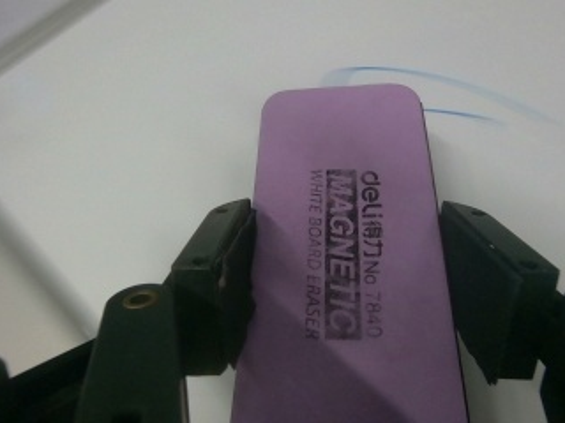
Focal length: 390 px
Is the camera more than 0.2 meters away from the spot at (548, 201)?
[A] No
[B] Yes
[A]
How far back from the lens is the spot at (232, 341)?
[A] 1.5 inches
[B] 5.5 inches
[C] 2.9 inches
[C]
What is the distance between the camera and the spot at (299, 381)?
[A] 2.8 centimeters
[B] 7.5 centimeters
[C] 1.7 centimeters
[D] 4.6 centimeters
[B]
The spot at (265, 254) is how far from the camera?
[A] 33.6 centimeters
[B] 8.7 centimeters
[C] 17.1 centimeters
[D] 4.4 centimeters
[B]
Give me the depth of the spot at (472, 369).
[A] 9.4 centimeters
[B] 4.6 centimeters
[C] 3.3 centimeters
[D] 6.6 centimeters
[A]
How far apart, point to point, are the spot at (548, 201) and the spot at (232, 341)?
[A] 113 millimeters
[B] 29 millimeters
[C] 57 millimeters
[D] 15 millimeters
[A]
